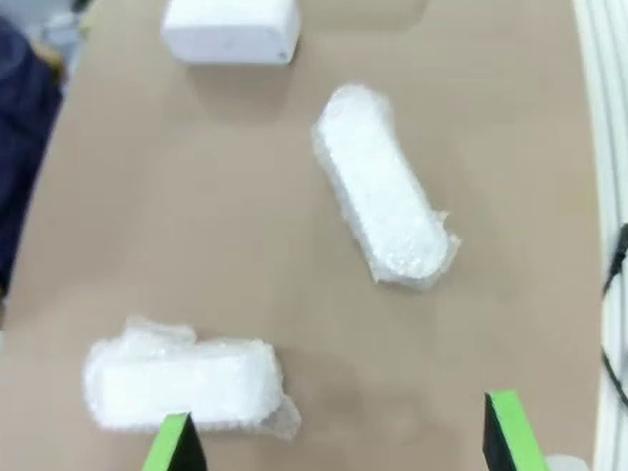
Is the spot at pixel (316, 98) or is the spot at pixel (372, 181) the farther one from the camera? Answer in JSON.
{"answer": "spot at pixel (316, 98)"}
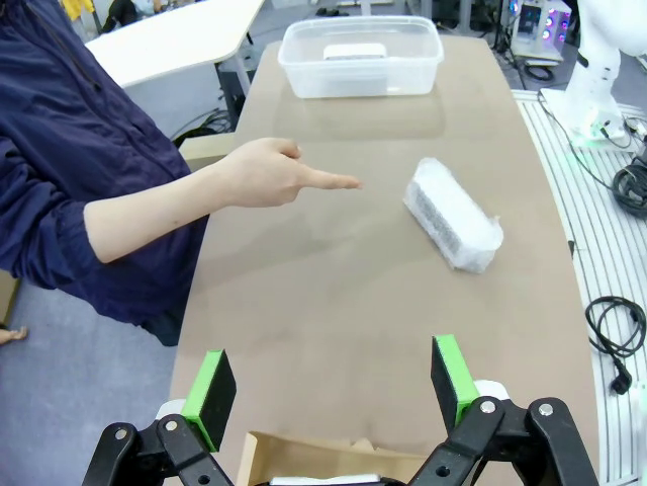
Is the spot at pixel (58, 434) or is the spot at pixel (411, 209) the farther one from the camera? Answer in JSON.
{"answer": "spot at pixel (58, 434)"}
